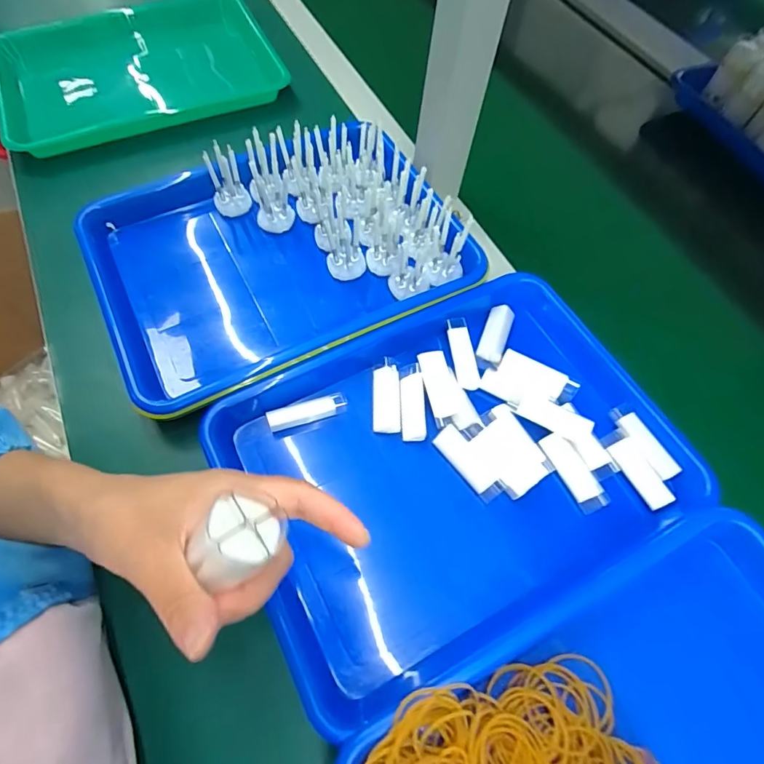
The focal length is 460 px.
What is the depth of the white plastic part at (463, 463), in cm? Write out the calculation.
Edges: (440, 430), (497, 494)
Physical size ≈ 6.8 cm
Size in pixels = √((497 - 440)² + (494 - 430)²) = 86 px
Depth = focal length · physical size / size in pixels = 460 · 6.8 / 86 = 36.4 cm
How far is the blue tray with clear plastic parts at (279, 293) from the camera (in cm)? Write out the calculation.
Edges: (128, 395), (475, 241)
Physical size ≈ 35.8 cm
Size in pixels = √((475 - 128)² + (395 - 241)²) = 380 px
Depth = focal length · physical size / size in pixels = 460 · 35.8 / 380 = 43.3 cm
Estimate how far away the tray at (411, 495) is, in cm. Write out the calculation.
Edges: (303, 704), (697, 453)
Physical size ≈ 37.1 cm
Size in pixels = √((697 - 303)² + (704 - 453)²) = 467 px
Depth = focal length · physical size / size in pixels = 460 · 37.1 / 467 = 36.5 cm
